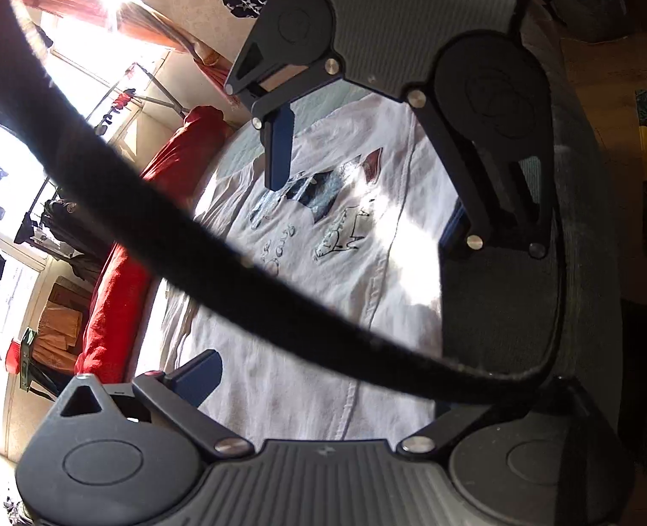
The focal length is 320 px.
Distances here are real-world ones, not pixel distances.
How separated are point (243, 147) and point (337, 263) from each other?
496mm

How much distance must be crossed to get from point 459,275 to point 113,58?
113.61 inches

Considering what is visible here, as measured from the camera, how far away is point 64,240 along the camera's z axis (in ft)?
4.362

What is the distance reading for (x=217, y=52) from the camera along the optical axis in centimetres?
152.0

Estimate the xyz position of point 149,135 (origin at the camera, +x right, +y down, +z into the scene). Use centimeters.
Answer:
(-149.7, -112.0, 229.2)

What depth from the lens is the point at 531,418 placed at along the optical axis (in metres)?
0.059

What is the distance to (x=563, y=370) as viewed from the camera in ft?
0.315

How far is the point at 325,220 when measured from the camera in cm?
25.5

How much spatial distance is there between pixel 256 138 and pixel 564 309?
586mm

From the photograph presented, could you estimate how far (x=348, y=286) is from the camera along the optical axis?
0.647 feet

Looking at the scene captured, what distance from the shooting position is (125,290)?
0.623 meters

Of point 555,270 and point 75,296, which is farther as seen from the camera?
point 75,296

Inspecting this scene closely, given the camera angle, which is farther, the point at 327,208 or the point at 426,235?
the point at 327,208

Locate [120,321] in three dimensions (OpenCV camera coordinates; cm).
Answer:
(-45.8, 12.7, 59.8)

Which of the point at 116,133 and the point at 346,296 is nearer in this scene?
the point at 346,296

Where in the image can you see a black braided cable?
[201, 247]

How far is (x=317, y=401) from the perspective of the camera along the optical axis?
0.171 m

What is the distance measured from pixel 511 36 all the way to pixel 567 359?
122 mm
